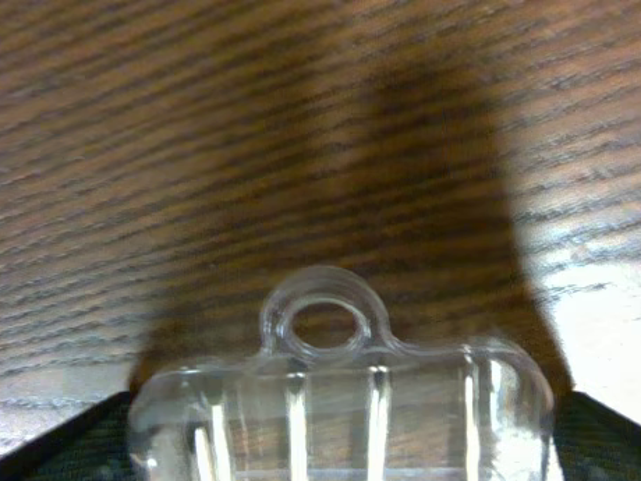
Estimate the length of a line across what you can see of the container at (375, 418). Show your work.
Real size ≈ 7.4 cm
Edge pixels: (147, 384), (546, 384)
Size in the image = 546 - 147 = 399 px
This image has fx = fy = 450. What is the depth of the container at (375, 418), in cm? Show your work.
Depth = focal length · real size / size in the image = 450 · 7.4 / 399 = 8.3 cm
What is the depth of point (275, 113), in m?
0.07
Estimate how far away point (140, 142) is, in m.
0.07
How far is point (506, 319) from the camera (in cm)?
8.2
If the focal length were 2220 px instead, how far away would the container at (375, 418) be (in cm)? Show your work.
Depth = focal length · real size / size in the image = 2220 · 7.4 / 399 = 41.2 cm
